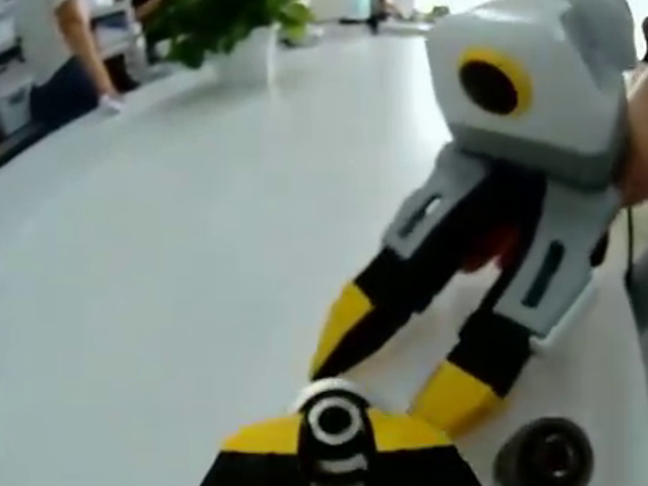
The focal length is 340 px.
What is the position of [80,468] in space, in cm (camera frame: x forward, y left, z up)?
(11.1, 12.2, -11.0)

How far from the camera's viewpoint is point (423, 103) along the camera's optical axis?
1.610 feet

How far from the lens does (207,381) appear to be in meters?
0.156

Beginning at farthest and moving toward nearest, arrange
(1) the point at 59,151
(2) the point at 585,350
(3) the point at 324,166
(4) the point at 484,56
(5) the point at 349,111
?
1. (1) the point at 59,151
2. (5) the point at 349,111
3. (3) the point at 324,166
4. (2) the point at 585,350
5. (4) the point at 484,56

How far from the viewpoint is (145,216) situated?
0.946 feet

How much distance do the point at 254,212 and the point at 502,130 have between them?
20.6 centimetres

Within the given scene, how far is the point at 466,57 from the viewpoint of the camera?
0.094 m

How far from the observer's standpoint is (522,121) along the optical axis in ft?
0.319

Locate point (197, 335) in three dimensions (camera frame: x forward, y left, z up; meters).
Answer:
(0.179, 0.071, -0.051)

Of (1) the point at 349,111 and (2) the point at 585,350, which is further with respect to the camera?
(1) the point at 349,111

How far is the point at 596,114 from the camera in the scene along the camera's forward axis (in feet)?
0.256

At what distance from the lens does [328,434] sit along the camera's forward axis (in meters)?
0.110

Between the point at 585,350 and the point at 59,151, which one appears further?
the point at 59,151

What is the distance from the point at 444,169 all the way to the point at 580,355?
0.417 feet

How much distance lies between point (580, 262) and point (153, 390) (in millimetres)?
197

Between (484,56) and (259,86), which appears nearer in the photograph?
(484,56)

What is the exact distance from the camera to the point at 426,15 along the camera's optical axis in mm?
3255

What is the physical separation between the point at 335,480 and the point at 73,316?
8.06 inches

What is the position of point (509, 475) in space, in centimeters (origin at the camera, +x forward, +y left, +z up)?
(9.4, -7.0, -8.7)

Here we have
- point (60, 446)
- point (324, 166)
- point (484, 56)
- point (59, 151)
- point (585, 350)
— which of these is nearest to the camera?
point (484, 56)

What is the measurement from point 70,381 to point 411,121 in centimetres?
44.8

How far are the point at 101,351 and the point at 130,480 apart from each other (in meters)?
0.087

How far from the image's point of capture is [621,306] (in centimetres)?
16.2
